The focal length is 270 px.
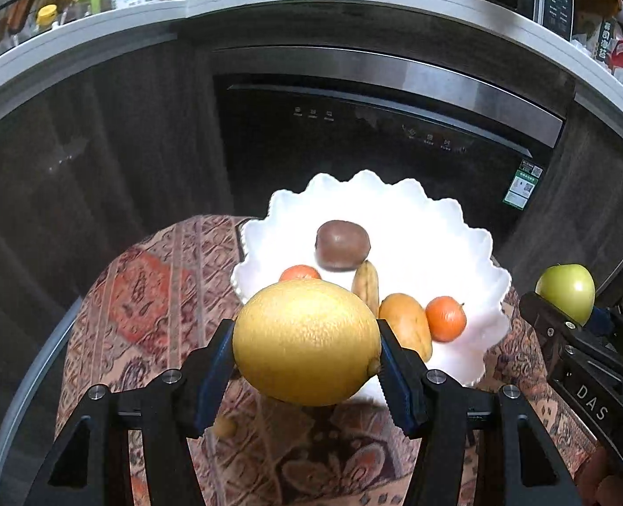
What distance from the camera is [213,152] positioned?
0.535m

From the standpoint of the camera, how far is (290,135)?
45.0cm

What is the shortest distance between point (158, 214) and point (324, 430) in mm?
470

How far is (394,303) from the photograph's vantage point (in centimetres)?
24.9

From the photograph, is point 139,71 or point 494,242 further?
point 494,242

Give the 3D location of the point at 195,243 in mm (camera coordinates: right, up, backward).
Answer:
(-159, 13, -348)

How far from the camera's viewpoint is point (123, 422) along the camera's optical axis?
5.5 centimetres

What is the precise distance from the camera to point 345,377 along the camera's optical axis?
0.084 metres

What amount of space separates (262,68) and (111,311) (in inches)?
16.88

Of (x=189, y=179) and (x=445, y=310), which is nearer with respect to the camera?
(x=445, y=310)

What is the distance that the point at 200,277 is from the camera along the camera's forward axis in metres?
0.311

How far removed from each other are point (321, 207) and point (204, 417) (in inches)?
11.60

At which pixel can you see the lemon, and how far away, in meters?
(306, 341), 0.083 meters

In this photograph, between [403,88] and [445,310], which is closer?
[445,310]

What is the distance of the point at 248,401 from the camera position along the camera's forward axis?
219 mm

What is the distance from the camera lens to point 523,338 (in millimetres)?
253

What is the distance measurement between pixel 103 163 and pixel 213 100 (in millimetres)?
245

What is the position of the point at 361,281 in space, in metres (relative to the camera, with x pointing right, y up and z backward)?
(0.051, -0.029, -0.273)
